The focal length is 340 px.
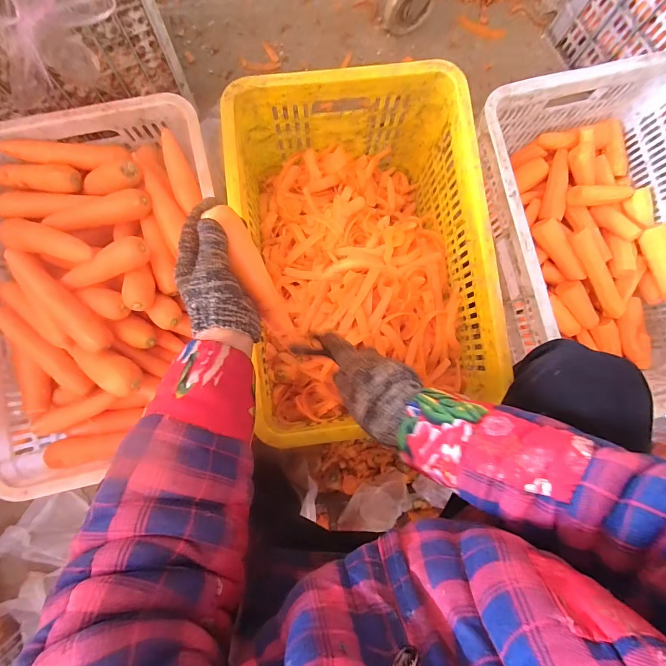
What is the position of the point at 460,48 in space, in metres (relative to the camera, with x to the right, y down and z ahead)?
(0.311, -0.697, 0.845)

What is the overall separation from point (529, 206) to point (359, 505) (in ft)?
2.218

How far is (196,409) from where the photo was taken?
27.0cm

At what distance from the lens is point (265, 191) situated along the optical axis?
669 millimetres

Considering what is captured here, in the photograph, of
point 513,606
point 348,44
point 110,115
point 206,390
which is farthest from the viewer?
point 348,44

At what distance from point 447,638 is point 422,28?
3.566 feet

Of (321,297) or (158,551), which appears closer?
(158,551)

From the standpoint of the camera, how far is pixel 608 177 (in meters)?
0.661

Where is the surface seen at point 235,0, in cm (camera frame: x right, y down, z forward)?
(-24.3, -82.3, 85.4)

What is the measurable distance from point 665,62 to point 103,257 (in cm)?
88.4

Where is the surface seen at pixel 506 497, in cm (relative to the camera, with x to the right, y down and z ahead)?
(13.9, 13.1, 27.5)

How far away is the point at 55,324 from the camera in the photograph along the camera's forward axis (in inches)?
18.92

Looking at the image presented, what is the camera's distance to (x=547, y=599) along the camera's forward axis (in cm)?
16.6

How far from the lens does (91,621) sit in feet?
0.640

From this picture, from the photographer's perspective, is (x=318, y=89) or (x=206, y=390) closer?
(x=206, y=390)

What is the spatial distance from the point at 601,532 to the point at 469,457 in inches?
3.69

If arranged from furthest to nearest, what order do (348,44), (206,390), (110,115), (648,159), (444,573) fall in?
1. (348,44)
2. (648,159)
3. (110,115)
4. (206,390)
5. (444,573)

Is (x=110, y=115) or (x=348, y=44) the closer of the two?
(x=110, y=115)

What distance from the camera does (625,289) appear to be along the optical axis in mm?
640

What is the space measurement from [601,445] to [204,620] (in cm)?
31.5

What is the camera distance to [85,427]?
531mm

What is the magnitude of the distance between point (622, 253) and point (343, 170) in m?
0.531

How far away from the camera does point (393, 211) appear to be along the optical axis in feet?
2.230
